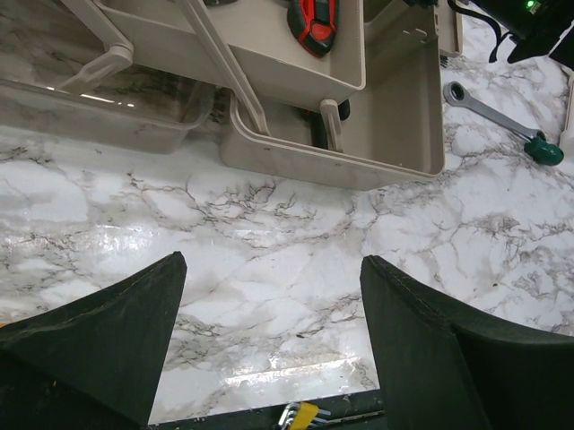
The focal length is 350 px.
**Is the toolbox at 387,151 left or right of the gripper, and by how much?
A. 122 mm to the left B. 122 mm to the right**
B.

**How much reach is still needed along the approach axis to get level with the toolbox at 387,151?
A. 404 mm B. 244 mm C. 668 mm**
B.

